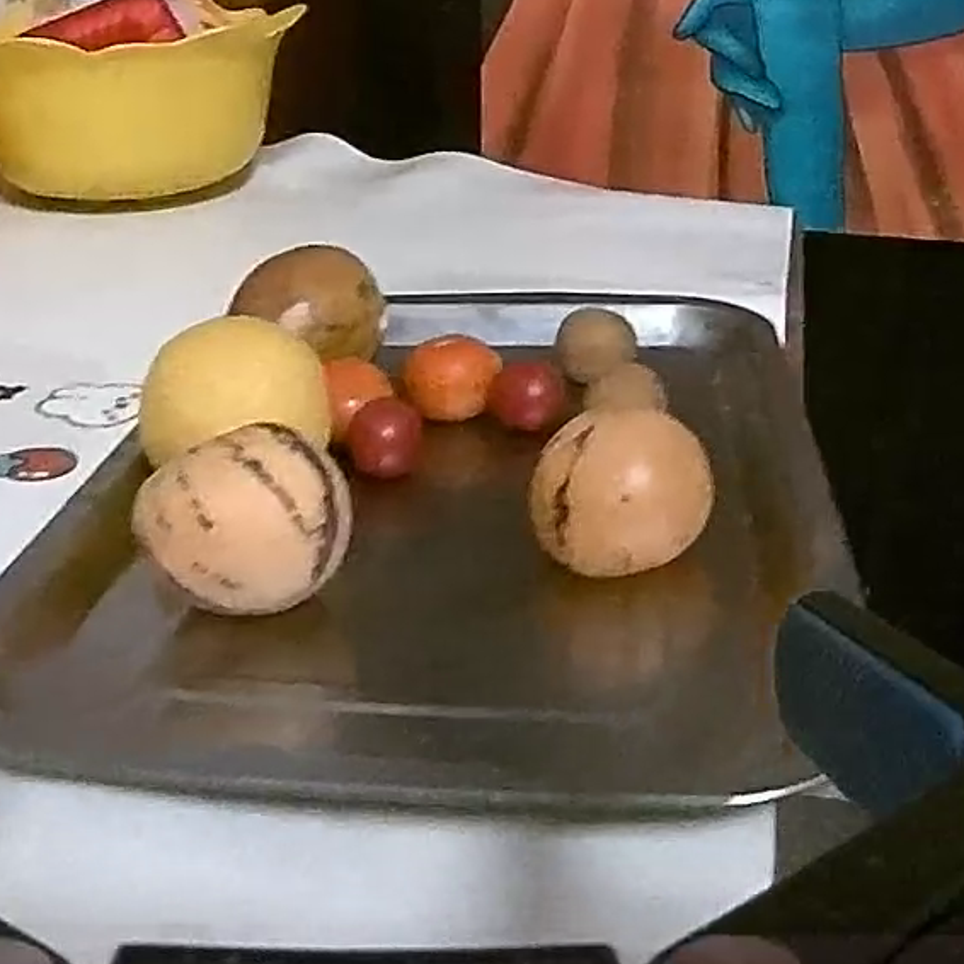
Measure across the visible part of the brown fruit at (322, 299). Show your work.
Physical size: about 4.7 cm
Endpoints: (258, 266), (381, 329)
Apparent size = sqrt((381 - 258)^2 + (329 - 266)^2) = 138 px
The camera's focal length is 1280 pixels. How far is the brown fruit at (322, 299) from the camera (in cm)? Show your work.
Depth = focal length * physical size / apparent size = 1280 * 4.7 / 138 = 43.6 cm
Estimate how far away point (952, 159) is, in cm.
95.1
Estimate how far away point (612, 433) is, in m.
0.31
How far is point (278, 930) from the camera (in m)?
0.21
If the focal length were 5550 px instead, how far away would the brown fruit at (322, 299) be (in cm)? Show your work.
Depth = focal length * physical size / apparent size = 5550 * 4.7 / 138 = 189.0 cm
